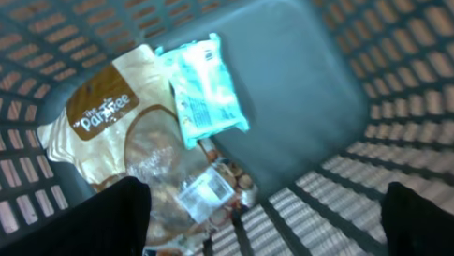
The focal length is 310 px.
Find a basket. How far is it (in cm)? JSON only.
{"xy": [384, 18], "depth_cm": 30.4}
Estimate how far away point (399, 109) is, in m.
0.33
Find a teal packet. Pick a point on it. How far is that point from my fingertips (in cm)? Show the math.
Where the fingertips would meet: at (260, 196), depth ≈ 9.5 cm
Teal packet: at (209, 110), depth ≈ 34.3 cm
Ahead = object depth - fingertip depth = 34.3 - 9.5 = 24.8 cm
Right of the fingertips ≈ -6.0 cm
Down from the fingertips ≈ -0.9 cm
Distance = √(ahead² + right² + down²) = √(24.8² + (-6.0)² + (-0.9)²) = 25.5 cm
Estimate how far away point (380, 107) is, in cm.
36.5
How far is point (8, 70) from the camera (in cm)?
26.9
